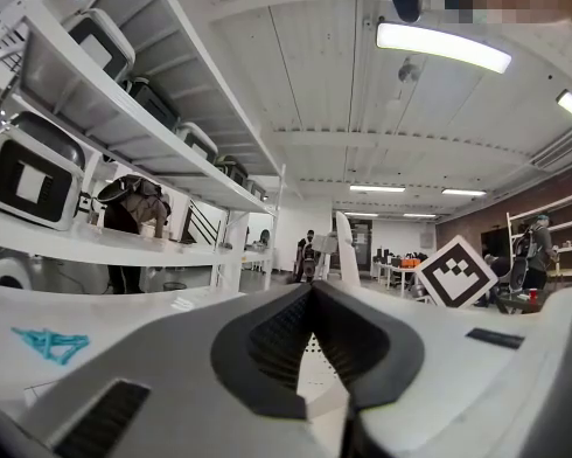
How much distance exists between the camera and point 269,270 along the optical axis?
1.682 meters

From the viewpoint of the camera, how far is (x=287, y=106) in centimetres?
192.8

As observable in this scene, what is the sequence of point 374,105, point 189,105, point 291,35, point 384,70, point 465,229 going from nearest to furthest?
point 189,105, point 291,35, point 384,70, point 374,105, point 465,229

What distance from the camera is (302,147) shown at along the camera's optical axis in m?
2.791

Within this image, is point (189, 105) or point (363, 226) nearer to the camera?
point (189, 105)

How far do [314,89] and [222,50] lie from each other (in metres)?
1.063

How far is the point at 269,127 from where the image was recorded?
232.9 cm

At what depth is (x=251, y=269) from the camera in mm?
4714

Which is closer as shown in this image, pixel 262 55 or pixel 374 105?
pixel 262 55

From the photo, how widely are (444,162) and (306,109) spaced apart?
8.766 feet

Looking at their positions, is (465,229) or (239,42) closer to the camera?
(239,42)

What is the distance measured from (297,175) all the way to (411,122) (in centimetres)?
272.1

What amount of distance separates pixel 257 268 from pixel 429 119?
4.805 meters

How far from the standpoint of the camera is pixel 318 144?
2.375 m

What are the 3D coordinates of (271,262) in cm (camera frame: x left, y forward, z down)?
(13.8, 168.7, 31.6)

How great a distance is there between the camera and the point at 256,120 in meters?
1.981

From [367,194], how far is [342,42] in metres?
3.627

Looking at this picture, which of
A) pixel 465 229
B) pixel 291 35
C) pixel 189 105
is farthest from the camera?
pixel 465 229

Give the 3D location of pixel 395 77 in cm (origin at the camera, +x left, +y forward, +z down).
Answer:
(-109.6, 116.9, -150.6)

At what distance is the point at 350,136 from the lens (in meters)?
2.211

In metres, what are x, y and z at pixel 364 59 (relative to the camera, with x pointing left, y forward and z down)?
(-0.713, 1.069, -1.566)

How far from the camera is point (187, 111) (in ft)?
2.980

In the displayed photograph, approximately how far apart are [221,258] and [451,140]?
3.299m
